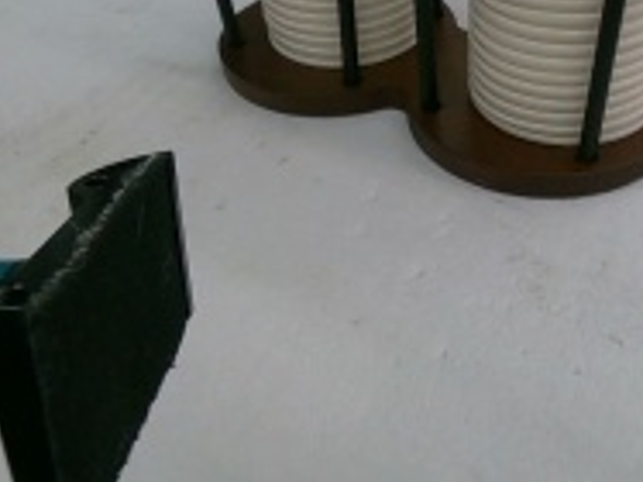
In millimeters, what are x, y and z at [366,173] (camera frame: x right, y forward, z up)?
(17, 278, 25)

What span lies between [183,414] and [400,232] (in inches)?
3.64

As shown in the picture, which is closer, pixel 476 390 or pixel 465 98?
pixel 476 390

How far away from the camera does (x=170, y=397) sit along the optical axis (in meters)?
0.216

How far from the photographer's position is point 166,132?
31.3 centimetres

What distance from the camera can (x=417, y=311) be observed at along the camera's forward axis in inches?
8.94

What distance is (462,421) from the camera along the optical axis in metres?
0.197

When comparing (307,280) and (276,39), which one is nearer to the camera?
(307,280)

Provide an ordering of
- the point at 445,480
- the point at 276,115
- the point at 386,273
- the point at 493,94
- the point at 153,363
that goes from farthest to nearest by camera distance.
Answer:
the point at 276,115 → the point at 493,94 → the point at 386,273 → the point at 445,480 → the point at 153,363

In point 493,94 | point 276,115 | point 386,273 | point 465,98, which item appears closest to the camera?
point 386,273

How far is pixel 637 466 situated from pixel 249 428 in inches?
4.00

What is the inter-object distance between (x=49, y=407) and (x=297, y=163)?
218 mm

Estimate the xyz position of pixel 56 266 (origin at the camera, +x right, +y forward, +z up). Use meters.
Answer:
(-0.027, 0.080, -0.003)

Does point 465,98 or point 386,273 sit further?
point 465,98

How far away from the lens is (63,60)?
369 millimetres

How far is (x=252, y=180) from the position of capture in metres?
0.284

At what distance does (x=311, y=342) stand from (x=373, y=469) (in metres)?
0.046

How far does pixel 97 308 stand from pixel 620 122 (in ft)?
0.731

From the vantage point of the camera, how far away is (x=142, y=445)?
0.672 ft

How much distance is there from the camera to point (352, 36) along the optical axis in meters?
0.289

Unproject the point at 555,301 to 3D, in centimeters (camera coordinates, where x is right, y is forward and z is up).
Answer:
(7.2, 22.3, -1.8)

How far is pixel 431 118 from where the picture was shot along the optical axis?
28.2 centimetres

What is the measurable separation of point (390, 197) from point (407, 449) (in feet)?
0.331
